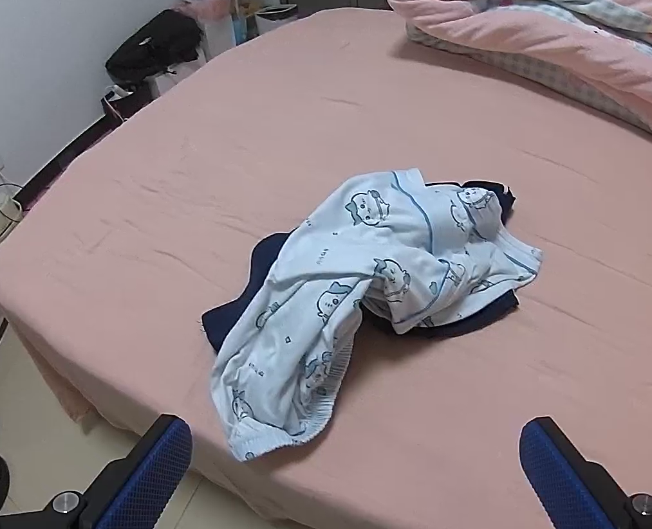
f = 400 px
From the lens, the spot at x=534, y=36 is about 66.6 centimetres away.
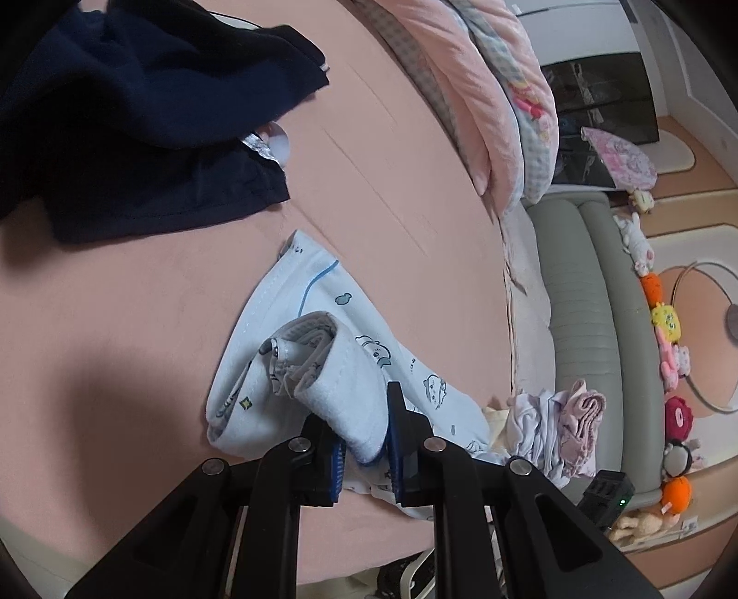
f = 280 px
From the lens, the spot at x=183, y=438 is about 11.1 centimetres away.
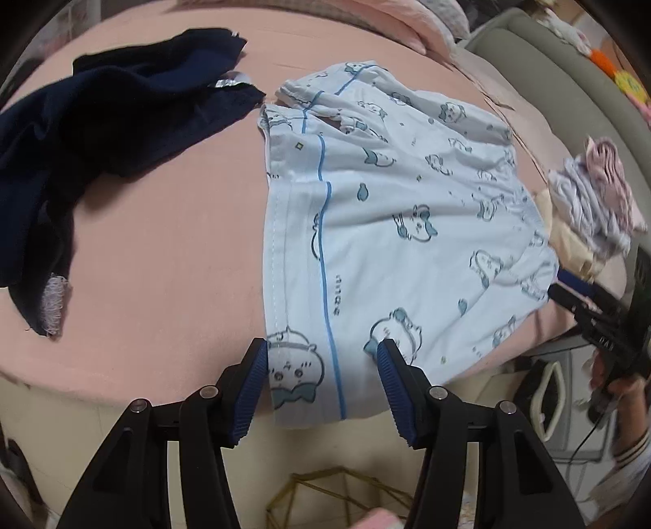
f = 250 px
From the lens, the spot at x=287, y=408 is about 11.8 centimetres away.
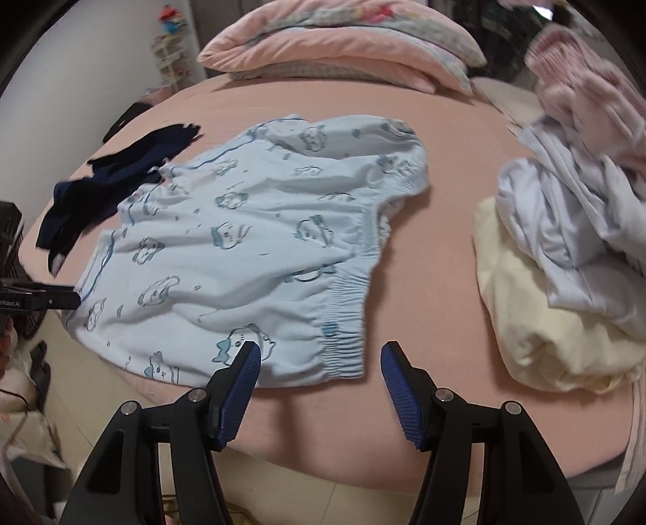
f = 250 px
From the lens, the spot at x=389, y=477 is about 10.8 centimetres away.
